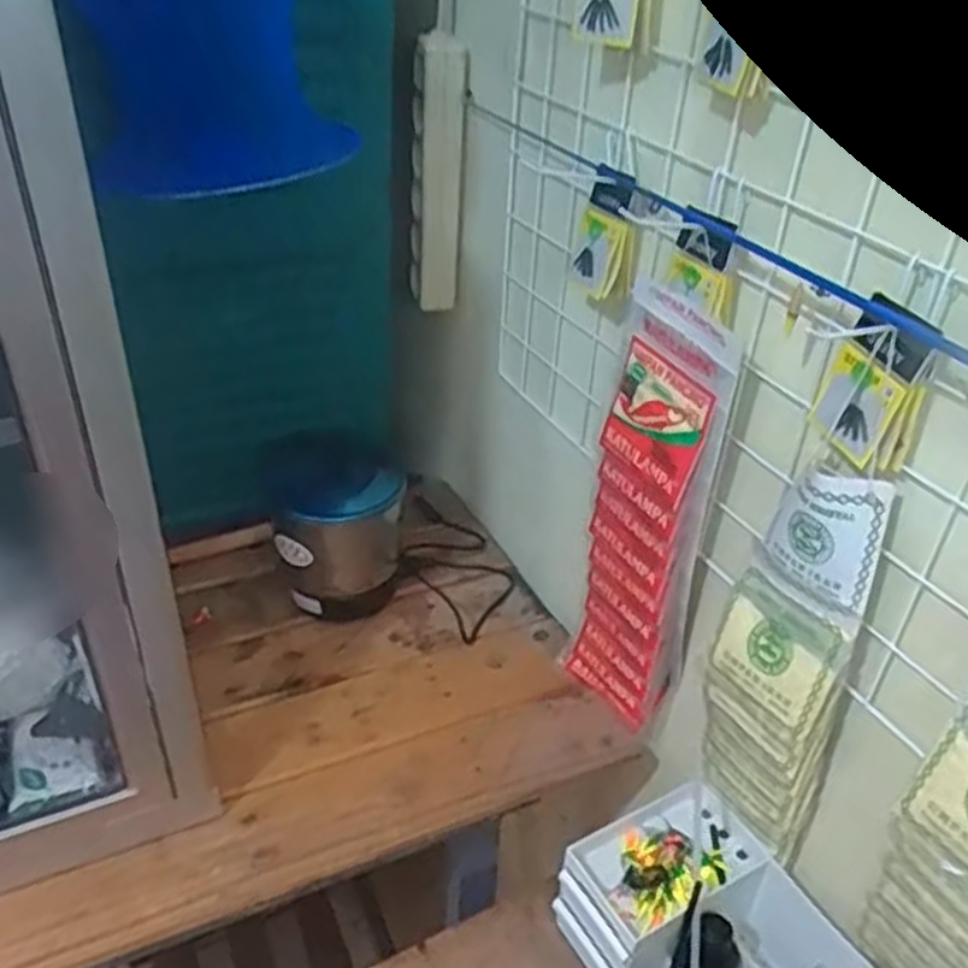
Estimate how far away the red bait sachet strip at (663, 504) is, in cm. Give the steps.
Edges: (687, 298), (608, 702)
Real size: about 33.8 cm
Apparent size = sqrt((687 - 608)^2 + (702 - 298)^2) = 412 px
Focal length: about 930 px
Distance from the camera = focal length * real size / apparent size = 930 * 33.8 / 412 = 76.3 cm
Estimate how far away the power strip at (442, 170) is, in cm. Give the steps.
Edges: (442, 31), (432, 312)
Real size: about 27.5 cm
Apparent size = sqrt((442 - 432)^2 + (312 - 31)^2) = 281 px
Distance from the camera = focal length * real size / apparent size = 930 * 27.5 / 281 = 91.0 cm
